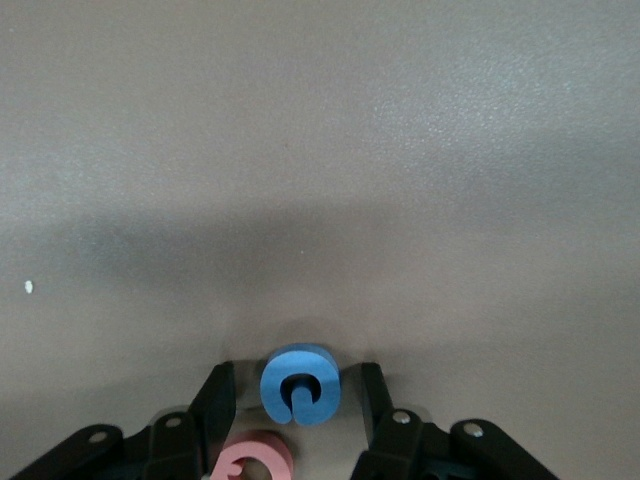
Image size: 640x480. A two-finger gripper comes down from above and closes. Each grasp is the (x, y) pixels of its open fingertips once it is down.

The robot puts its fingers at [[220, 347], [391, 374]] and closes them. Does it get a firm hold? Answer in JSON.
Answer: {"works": true}

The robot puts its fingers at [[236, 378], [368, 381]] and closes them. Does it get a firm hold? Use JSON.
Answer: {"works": true}

